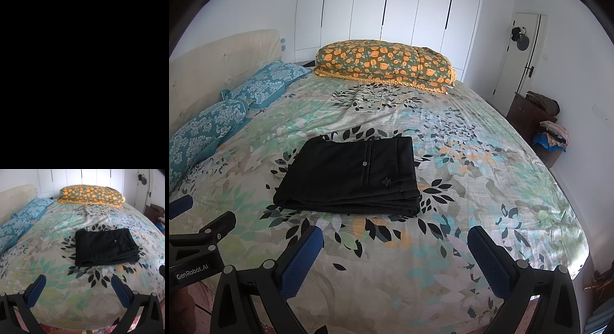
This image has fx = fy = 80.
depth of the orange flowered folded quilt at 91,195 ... 81.9 cm
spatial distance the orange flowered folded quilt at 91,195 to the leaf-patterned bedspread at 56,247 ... 86.2 cm
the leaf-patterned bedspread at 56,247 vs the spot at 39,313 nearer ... The spot at 39,313
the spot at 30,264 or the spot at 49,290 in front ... The spot at 49,290
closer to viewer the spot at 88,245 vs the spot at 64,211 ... The spot at 88,245
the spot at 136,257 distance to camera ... 31.4 cm
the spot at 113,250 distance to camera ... 32.2 cm
